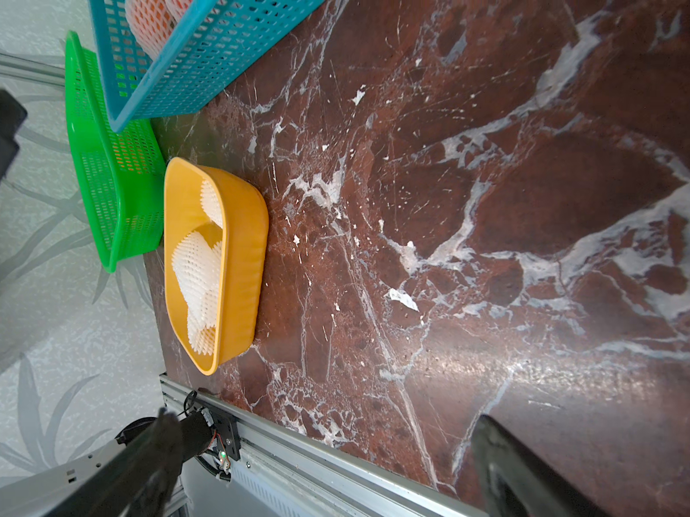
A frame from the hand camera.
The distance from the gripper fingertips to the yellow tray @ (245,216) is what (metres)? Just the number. 0.247
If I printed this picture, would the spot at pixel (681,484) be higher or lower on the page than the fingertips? lower
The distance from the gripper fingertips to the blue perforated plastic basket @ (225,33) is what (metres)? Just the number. 0.284
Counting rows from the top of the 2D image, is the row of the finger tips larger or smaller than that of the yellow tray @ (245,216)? larger
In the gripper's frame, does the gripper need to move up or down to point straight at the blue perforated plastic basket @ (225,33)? up
